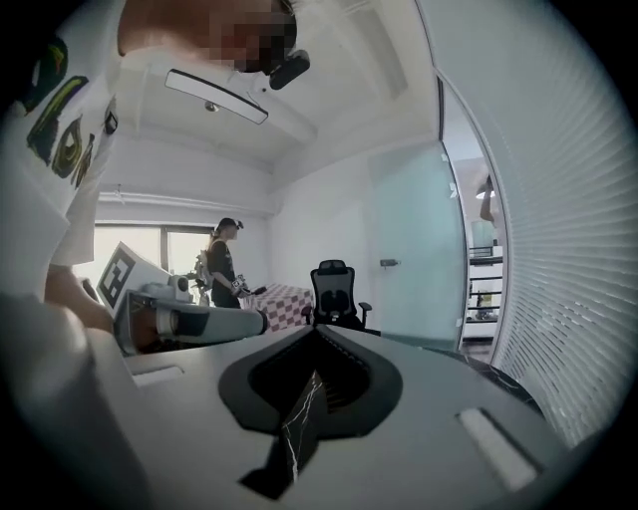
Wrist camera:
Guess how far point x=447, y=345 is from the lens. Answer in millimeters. It's about 1257 millimeters away.
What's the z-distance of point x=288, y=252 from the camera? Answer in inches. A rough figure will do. 108 inches from the camera.
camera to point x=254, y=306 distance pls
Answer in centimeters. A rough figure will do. The camera is 136 centimeters from point x=254, y=306.
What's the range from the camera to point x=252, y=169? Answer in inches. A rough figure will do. Point x=252, y=169 sits about 110 inches away.
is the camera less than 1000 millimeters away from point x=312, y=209 no
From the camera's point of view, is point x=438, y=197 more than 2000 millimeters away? no
